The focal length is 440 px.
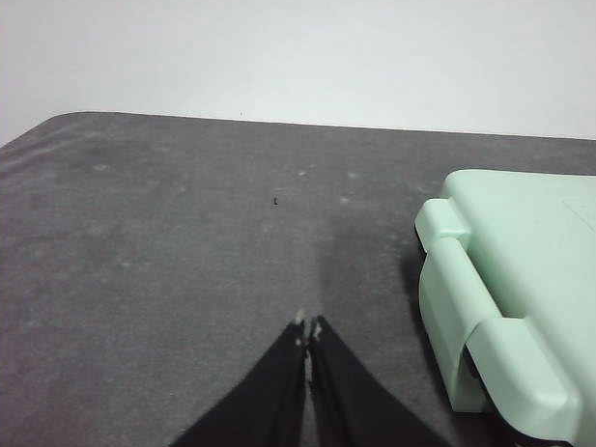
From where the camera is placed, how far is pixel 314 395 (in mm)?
118

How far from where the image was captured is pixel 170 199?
1.525 ft

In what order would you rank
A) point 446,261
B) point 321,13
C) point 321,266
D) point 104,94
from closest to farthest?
point 446,261 → point 321,266 → point 321,13 → point 104,94

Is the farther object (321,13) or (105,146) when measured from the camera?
(321,13)

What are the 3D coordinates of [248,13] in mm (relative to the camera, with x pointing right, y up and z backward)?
(-70, 299, -630)

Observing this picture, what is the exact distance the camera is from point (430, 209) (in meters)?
0.303

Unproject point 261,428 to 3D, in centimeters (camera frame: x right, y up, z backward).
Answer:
(-0.6, -3.3, -7.1)

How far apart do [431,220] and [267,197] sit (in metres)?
0.226

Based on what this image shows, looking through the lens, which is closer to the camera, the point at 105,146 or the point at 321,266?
the point at 321,266

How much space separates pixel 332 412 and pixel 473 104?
2.327 feet

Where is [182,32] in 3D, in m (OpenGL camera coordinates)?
(-0.167, 0.277, -0.644)

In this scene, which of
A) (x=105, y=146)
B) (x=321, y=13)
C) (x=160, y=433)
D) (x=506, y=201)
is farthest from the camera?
(x=321, y=13)

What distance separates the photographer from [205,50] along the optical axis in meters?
0.656

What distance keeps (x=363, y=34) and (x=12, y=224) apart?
0.509 m

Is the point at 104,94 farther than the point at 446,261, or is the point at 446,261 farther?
the point at 104,94

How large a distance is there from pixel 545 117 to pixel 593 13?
156 mm

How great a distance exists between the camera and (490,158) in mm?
620

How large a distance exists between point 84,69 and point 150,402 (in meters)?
0.587

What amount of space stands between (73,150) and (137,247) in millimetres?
259

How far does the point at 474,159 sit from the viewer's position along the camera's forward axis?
0.613 meters

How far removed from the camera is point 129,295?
32.8cm

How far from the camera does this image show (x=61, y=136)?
1.988 ft

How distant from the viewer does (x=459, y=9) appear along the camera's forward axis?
62.3cm
